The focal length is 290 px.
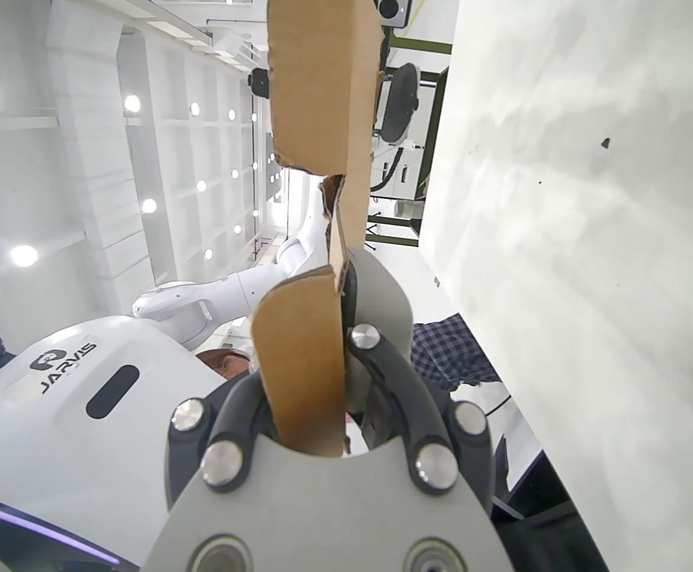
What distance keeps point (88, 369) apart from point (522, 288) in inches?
19.08

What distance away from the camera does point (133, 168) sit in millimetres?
4053

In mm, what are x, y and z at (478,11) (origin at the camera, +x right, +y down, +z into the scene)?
(220, -455, 408)

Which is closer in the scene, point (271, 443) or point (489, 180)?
point (271, 443)

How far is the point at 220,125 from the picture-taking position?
206.59 inches

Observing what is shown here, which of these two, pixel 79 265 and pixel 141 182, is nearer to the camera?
pixel 79 265

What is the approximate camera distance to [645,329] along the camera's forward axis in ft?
0.565

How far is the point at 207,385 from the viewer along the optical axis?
1.258 feet

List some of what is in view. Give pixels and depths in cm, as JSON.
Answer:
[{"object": "tabletop", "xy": [564, 203], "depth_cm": 24.9}]

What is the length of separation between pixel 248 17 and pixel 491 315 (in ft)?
18.183

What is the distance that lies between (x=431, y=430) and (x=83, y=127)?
16.218 feet

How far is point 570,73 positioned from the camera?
0.233 meters

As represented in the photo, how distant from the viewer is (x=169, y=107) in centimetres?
416.5

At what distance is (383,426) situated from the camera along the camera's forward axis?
0.081m

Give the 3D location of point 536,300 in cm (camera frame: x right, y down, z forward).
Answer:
(19.5, 1.5, 28.8)

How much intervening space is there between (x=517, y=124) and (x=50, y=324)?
15.830ft

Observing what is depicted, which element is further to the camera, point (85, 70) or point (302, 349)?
point (85, 70)

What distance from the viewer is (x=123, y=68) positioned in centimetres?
359.3
